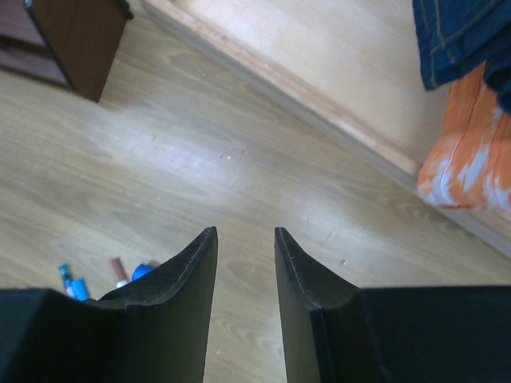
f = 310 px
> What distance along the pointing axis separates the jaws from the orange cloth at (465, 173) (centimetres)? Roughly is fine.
9 cm or so.
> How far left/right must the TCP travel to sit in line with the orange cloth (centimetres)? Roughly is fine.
Estimate: 17 cm right.
